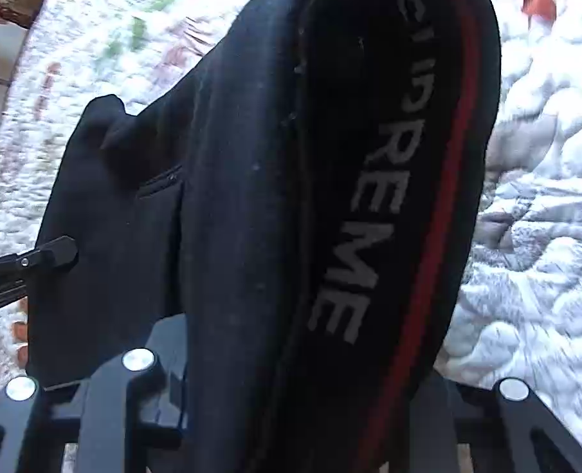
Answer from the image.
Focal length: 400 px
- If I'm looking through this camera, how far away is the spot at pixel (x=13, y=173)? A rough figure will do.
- About 55 cm from the camera.
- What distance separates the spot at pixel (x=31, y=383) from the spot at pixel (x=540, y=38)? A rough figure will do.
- I get 25 cm.
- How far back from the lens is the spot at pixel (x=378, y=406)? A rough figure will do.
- That's 7 cm.
